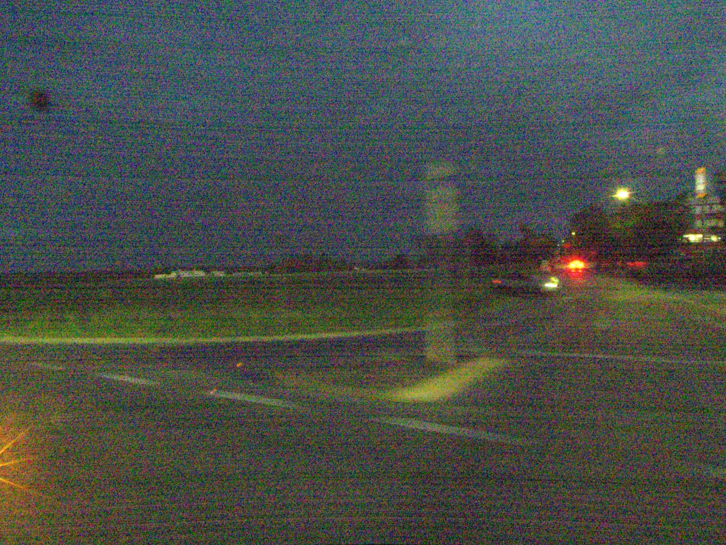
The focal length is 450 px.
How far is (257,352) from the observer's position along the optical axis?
10984 mm

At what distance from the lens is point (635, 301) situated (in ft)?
81.7

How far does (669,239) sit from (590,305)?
24.2 m

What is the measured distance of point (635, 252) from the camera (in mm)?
46175

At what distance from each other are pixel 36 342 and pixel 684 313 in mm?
23723

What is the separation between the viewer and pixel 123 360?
32.4 ft

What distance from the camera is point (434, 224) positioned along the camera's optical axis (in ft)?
26.9

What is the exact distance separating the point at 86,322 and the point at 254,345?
7.22m

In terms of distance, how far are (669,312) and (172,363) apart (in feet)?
64.2

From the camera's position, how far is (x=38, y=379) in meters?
7.71

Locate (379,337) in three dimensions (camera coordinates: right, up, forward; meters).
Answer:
(0.51, -1.96, 14.00)

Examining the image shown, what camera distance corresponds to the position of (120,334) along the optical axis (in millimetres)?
13636

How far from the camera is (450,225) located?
27.6 feet

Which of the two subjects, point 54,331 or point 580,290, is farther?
point 580,290

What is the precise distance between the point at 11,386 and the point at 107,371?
1.49 metres

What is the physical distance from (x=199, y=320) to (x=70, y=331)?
12.8 feet

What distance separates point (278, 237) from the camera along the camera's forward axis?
15.5 meters

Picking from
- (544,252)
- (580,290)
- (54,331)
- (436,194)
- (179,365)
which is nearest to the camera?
(436,194)

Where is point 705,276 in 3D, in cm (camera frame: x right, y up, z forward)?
(2900, -30, 3674)

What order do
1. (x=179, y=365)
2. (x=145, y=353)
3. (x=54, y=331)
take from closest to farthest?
(x=179, y=365)
(x=145, y=353)
(x=54, y=331)

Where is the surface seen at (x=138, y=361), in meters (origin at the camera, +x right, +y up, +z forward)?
(-4.81, -1.84, 9.67)

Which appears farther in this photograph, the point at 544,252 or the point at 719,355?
the point at 544,252
